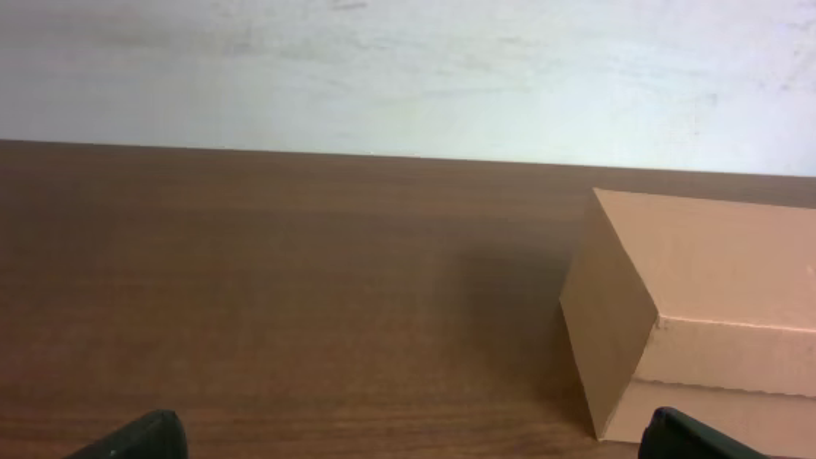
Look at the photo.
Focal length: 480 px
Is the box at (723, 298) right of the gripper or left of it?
right
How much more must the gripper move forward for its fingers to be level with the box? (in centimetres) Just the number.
13.6
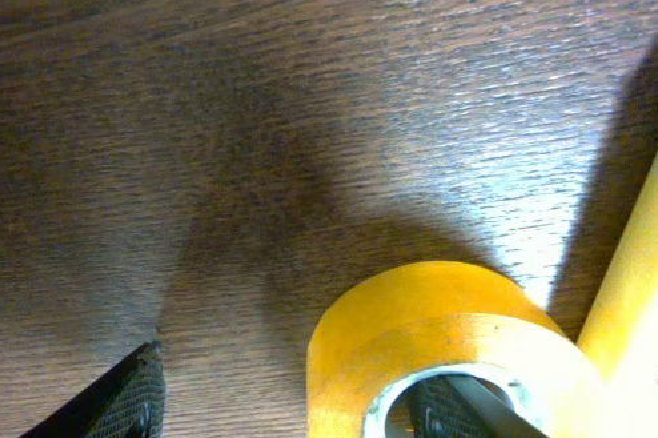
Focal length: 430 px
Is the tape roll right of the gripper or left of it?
right
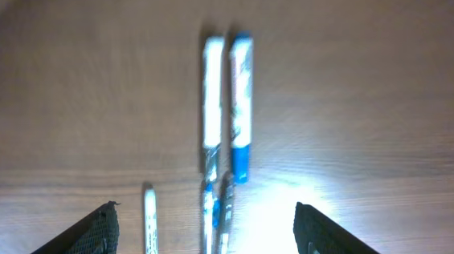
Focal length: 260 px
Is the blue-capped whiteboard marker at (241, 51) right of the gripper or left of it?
right
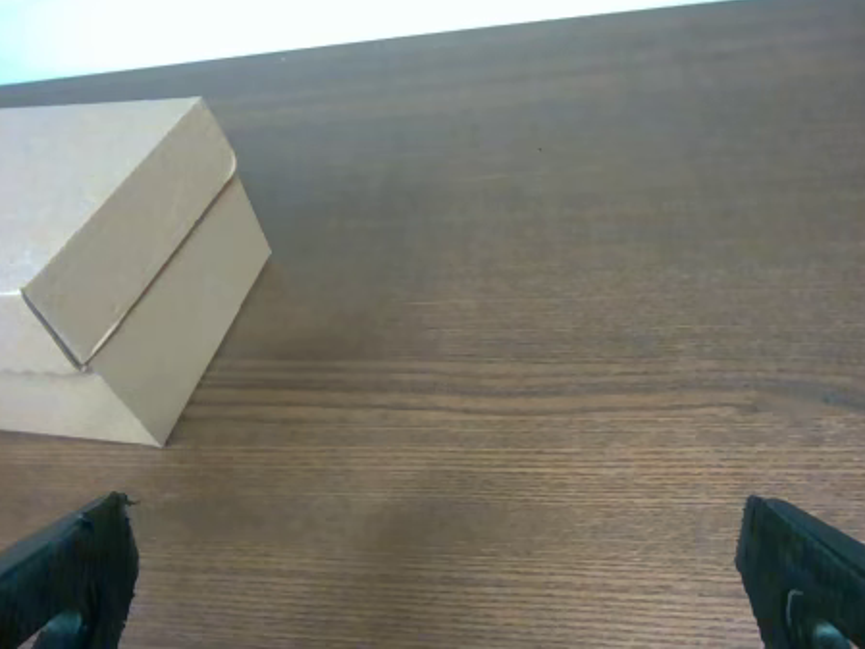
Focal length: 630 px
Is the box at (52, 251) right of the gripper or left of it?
left
